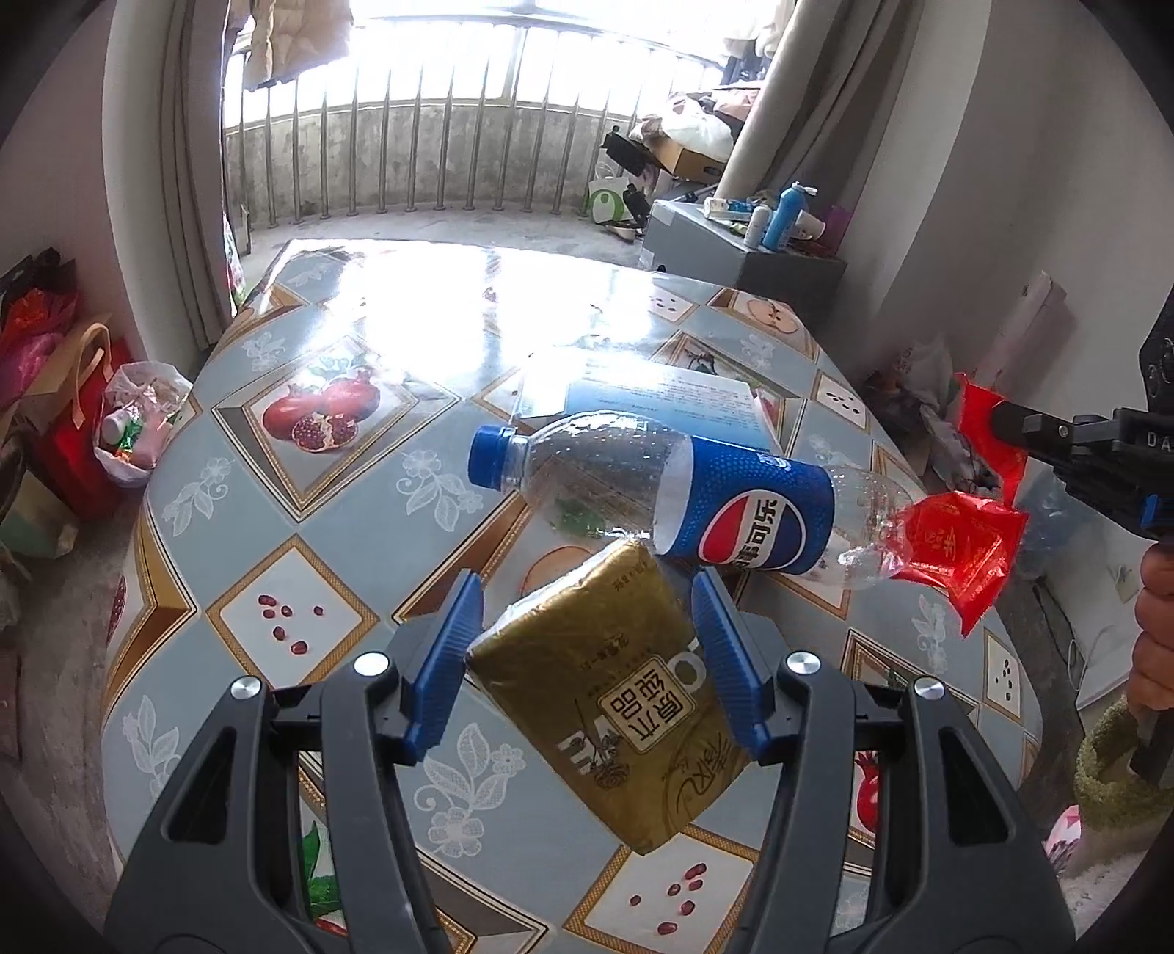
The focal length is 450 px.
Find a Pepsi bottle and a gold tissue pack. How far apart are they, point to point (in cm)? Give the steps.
Pepsi bottle: at (703, 501), depth ≈ 19.2 cm
Gold tissue pack: at (593, 664), depth ≈ 9.8 cm
Offset in the image plane ≈ 5.8 cm
Depth offset = 19.2 - 9.8 = 9.4 cm
Total distance = sqrt(offset in the image plane^2 + depth offset^2) = sqrt(5.8^2 + 9.4^2) = 11.0 cm
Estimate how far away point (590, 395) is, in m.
0.267
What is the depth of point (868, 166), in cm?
104.4
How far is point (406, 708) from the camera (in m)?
0.068
